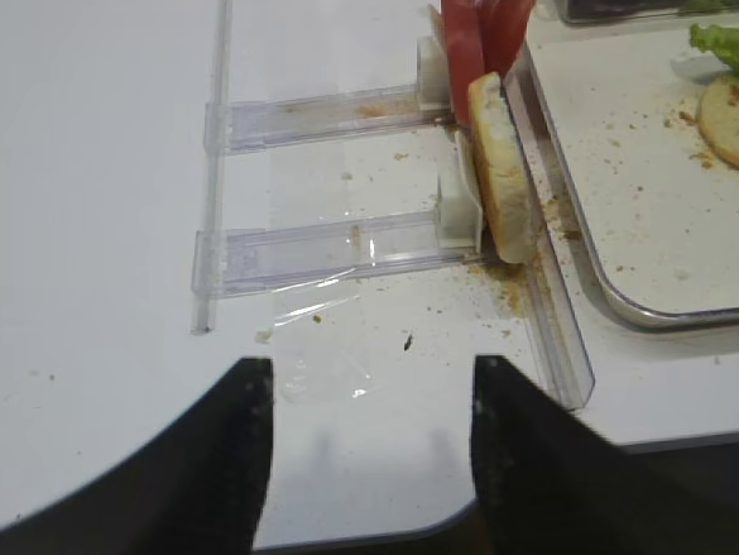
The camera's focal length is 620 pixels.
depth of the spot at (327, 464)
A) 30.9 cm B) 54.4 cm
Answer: A
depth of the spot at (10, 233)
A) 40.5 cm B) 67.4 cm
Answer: A
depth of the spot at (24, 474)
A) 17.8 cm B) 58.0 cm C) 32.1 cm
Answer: C
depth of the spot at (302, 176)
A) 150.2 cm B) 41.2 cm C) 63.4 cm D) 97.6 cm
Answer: B
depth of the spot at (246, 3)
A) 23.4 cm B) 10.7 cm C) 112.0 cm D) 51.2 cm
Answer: D
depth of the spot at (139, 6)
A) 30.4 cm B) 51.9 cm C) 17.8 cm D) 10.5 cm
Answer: B
